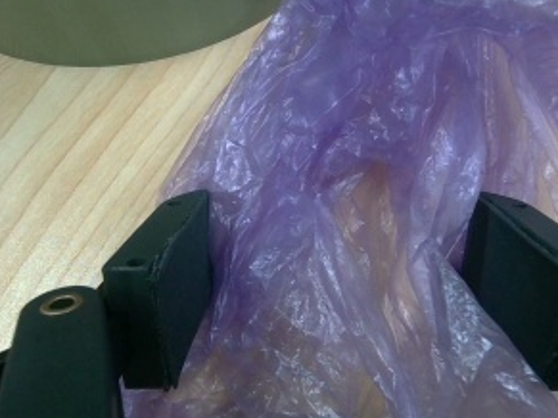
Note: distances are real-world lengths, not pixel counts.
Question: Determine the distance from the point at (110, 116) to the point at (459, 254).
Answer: approx. 11.0 cm

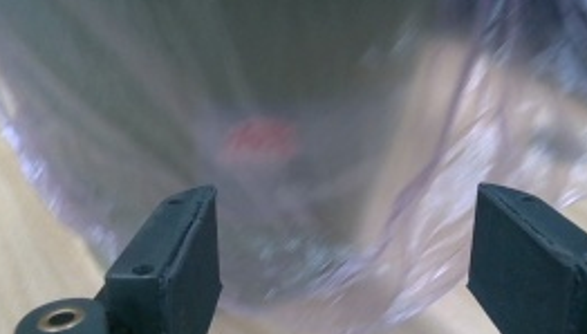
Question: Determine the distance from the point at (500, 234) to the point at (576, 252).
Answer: approx. 1.8 cm

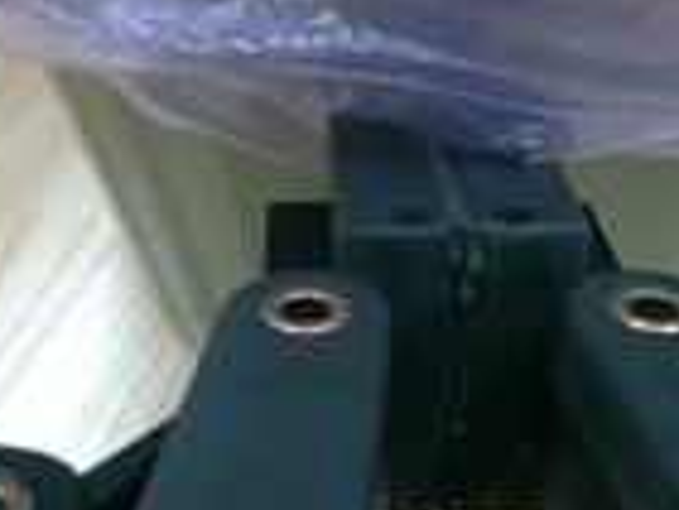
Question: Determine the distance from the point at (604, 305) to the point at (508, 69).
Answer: approx. 2.6 cm

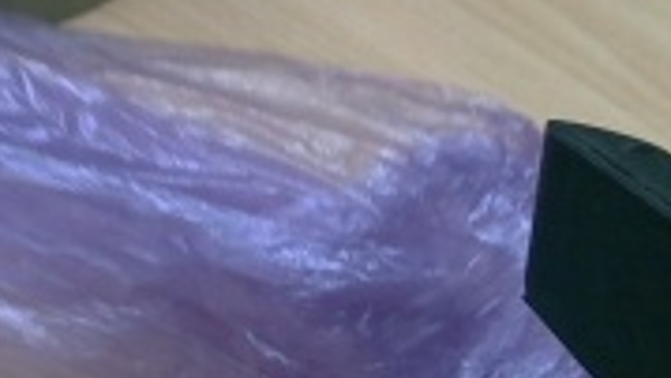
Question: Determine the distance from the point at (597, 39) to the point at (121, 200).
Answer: approx. 14.9 cm

